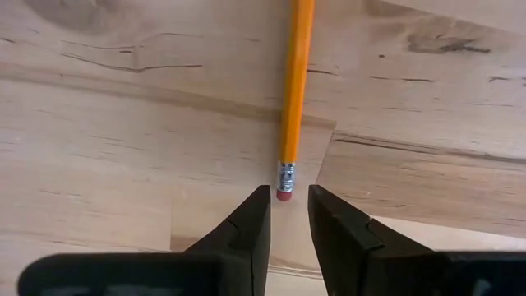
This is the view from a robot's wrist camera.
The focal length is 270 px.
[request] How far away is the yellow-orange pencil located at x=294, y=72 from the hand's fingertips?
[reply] Around 4.8 centimeters, I'd say.
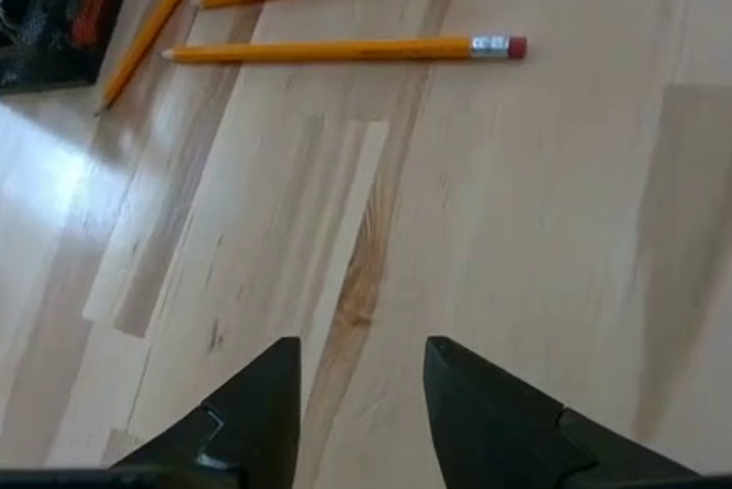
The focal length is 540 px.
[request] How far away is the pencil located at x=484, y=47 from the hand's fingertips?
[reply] Around 15.1 centimeters, I'd say.
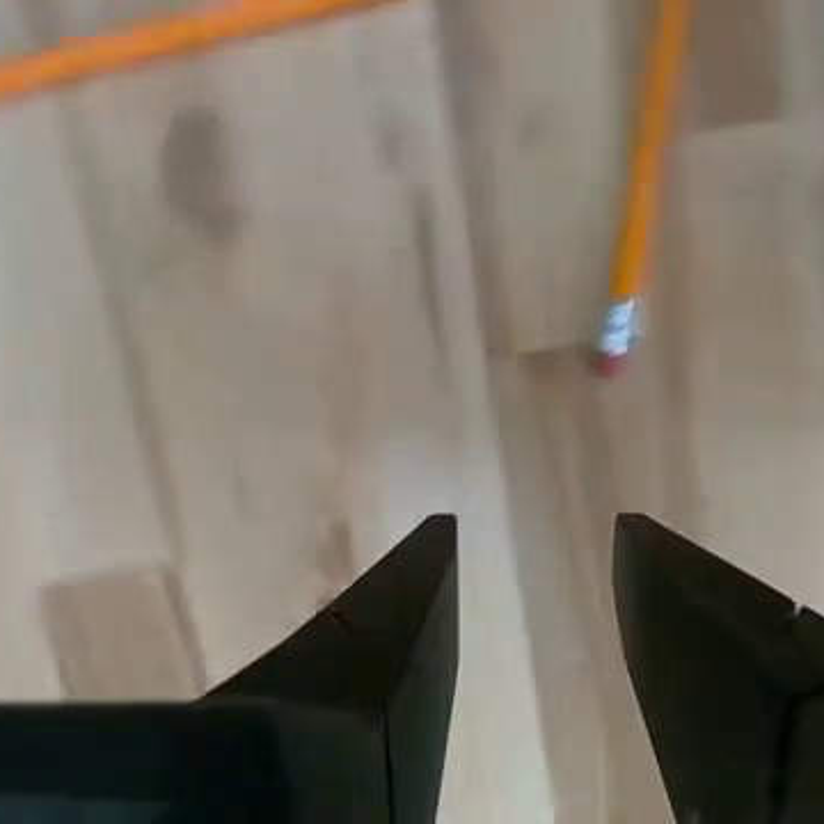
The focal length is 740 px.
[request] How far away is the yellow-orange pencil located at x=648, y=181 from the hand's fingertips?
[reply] Around 11.7 centimeters, I'd say.
